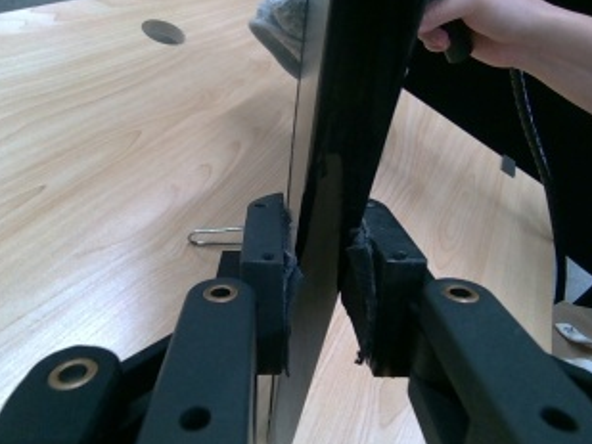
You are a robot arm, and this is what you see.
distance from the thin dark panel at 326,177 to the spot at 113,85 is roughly 14.1 in
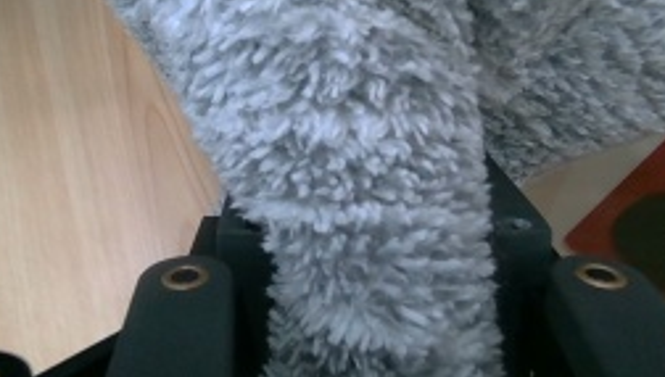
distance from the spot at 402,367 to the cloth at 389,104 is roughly 1.3 in
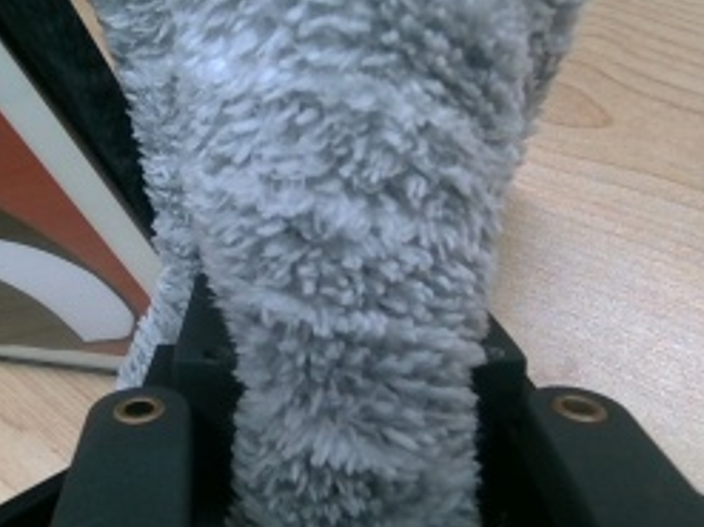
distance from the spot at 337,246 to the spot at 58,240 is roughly 2.3 in
